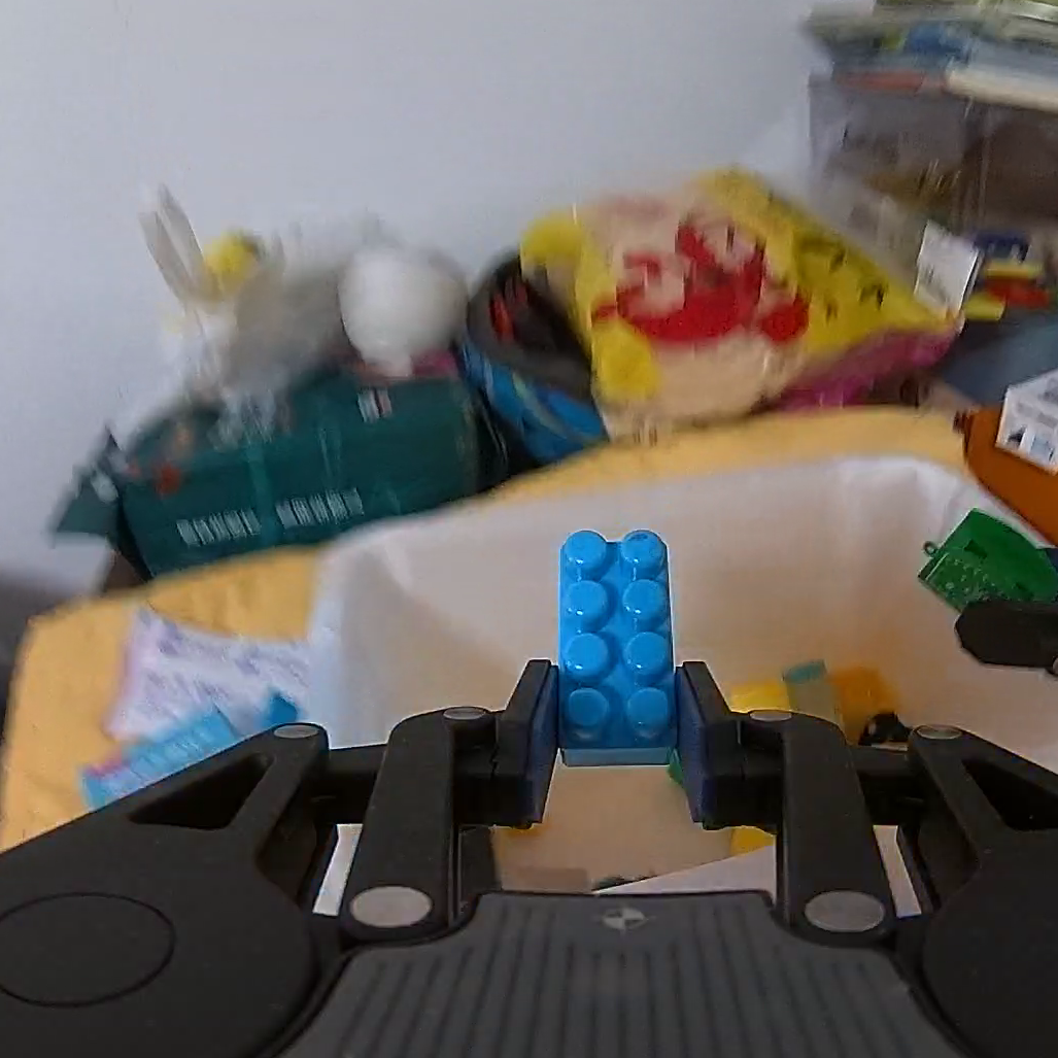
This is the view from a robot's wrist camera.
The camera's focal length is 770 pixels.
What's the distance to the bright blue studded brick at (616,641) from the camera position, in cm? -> It's about 14.5cm away.
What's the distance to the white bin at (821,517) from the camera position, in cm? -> It's about 33.4cm away.
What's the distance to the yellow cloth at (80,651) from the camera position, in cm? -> It's about 36.1cm away.
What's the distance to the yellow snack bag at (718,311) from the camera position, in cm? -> It's about 45.5cm away.
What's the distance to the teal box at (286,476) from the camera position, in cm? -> It's about 47.8cm away.
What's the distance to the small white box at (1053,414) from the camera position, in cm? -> It's about 39.9cm away.
